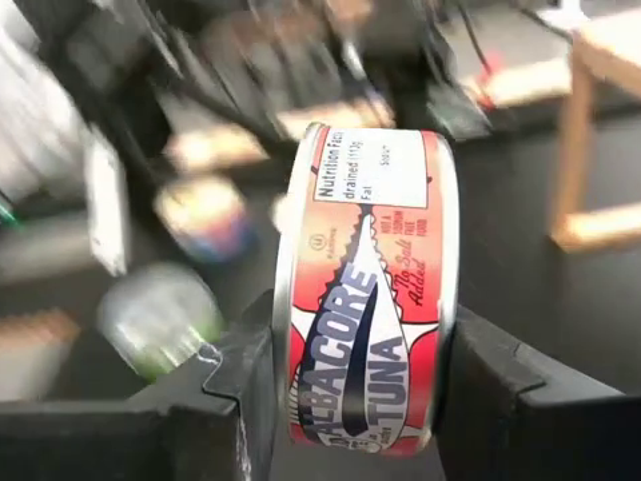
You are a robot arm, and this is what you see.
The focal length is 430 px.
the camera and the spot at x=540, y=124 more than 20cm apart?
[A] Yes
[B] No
A
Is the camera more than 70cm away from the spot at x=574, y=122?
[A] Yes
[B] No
B
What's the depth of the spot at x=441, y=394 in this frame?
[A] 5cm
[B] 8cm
B
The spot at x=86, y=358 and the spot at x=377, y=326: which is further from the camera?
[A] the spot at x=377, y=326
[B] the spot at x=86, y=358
B
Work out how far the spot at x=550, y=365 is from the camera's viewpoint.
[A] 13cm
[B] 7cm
B
